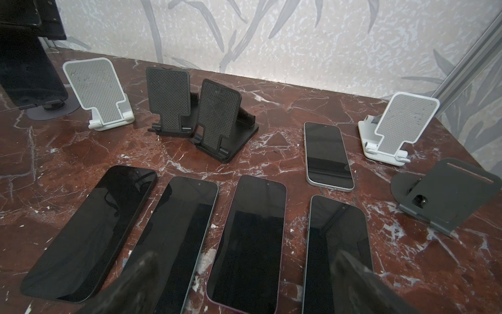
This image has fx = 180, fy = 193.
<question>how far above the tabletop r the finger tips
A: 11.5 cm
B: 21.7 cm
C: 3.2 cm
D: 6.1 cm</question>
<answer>A</answer>
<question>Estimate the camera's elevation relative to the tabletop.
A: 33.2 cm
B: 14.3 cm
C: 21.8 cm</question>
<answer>C</answer>
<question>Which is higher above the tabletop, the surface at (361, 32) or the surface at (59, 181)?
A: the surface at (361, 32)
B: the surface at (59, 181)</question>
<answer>A</answer>
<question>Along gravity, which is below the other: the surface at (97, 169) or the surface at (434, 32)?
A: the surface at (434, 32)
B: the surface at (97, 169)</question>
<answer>B</answer>
